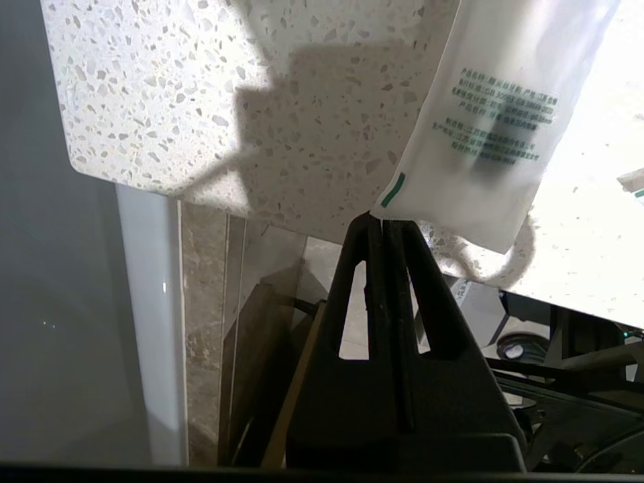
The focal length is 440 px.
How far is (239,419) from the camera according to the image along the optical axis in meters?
0.978

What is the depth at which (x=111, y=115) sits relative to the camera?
7.81 inches

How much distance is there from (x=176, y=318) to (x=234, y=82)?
0.519m

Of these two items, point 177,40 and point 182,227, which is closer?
point 177,40

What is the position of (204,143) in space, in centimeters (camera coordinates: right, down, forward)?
(-5.1, -4.3, 19.5)

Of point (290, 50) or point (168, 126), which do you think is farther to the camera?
point (168, 126)

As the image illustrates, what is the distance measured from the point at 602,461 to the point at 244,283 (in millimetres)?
512

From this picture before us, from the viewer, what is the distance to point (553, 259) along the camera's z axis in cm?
18.4

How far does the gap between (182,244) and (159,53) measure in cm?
41.4

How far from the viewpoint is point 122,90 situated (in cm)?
19.0

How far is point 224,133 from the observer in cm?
18.9

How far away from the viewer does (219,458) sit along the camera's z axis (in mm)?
881

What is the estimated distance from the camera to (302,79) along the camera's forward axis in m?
0.169

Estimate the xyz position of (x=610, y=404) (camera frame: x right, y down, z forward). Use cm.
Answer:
(22.0, 12.5, 31.9)

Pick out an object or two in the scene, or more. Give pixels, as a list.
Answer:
- sachet (486,127)

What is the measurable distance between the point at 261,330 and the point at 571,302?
2.710 feet

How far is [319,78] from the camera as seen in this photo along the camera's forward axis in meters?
0.167
